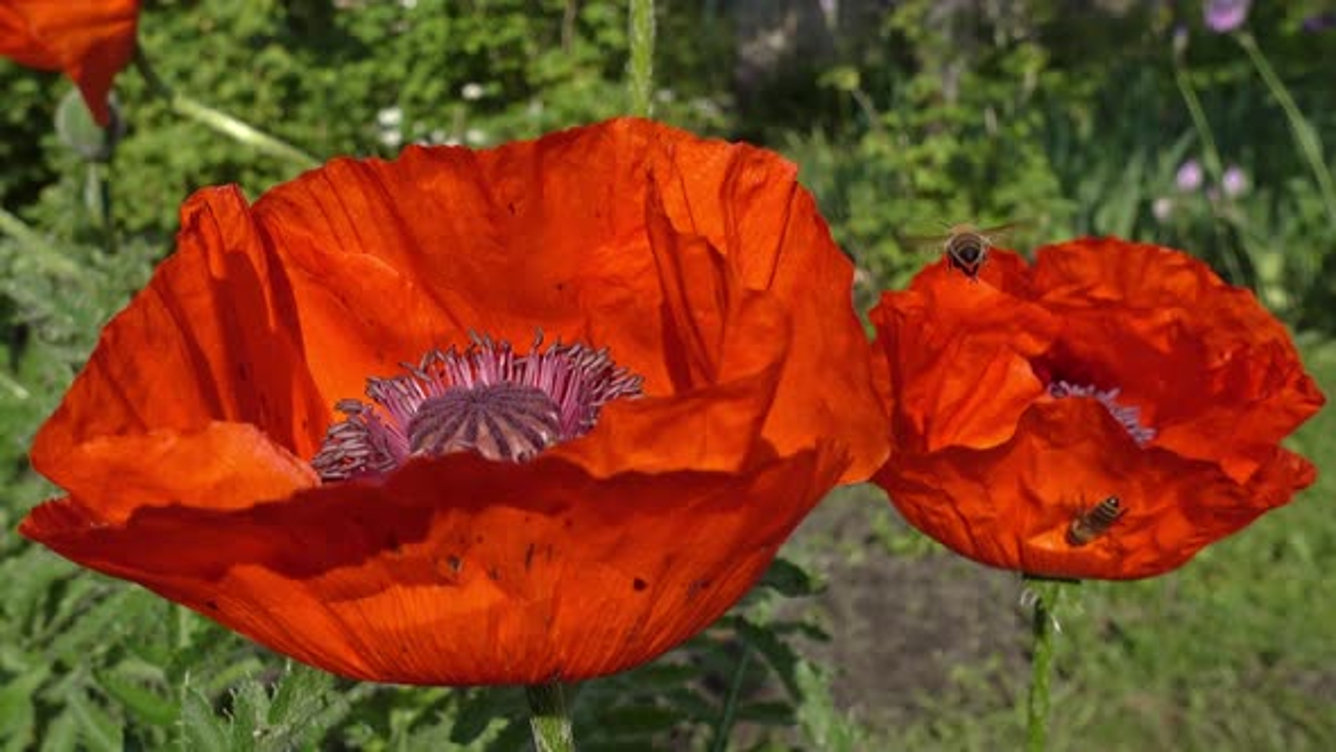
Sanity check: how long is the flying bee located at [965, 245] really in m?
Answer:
0.020
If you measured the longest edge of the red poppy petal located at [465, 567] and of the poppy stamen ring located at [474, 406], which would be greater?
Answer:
red poppy petal
